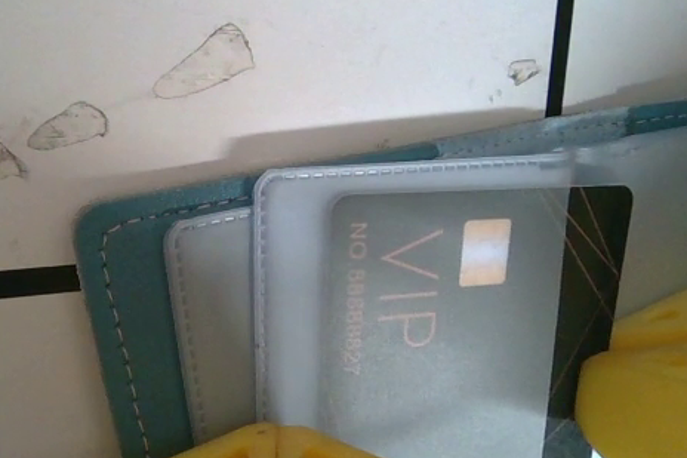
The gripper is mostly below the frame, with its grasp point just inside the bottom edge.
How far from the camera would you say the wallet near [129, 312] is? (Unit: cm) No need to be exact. 8 cm.
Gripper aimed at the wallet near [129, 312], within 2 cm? No.
